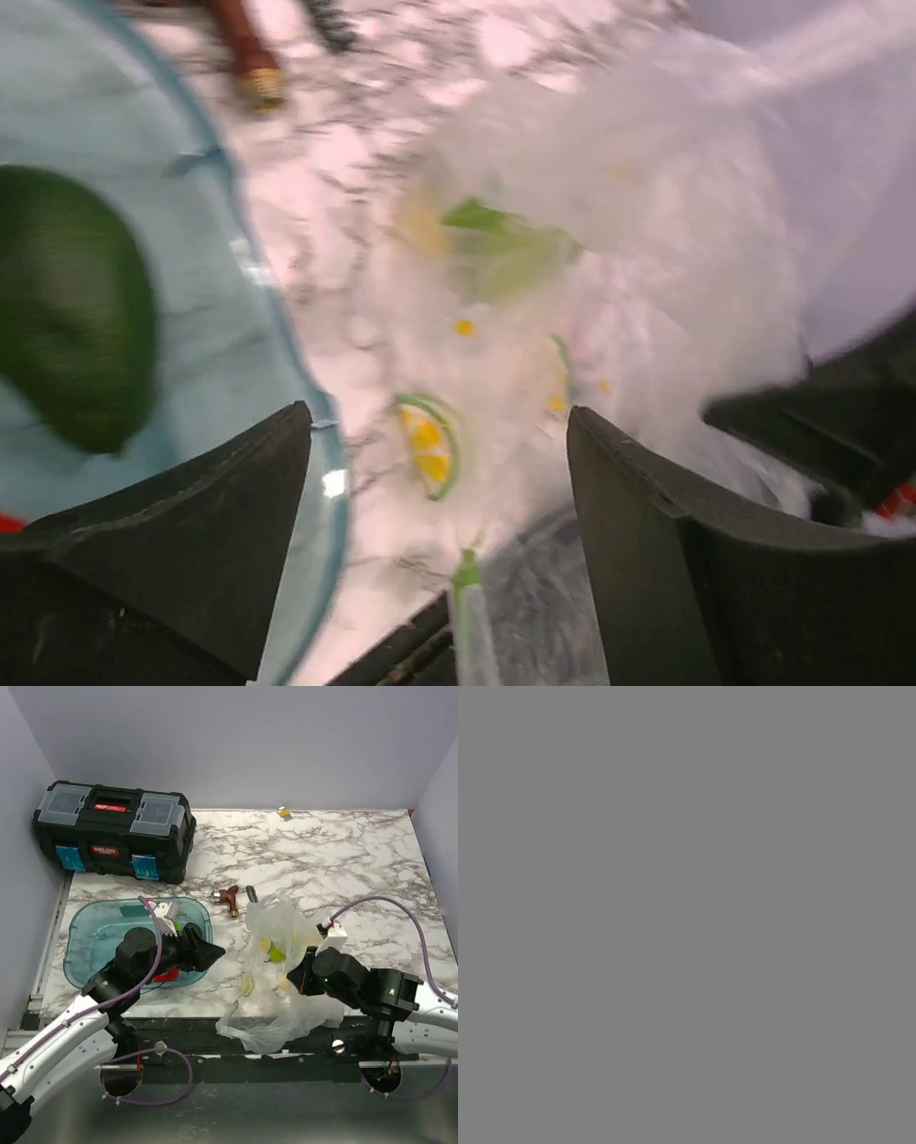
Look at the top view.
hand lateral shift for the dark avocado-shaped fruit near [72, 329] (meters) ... 0.12 to the left
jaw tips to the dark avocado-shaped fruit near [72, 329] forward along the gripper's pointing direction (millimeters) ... 37
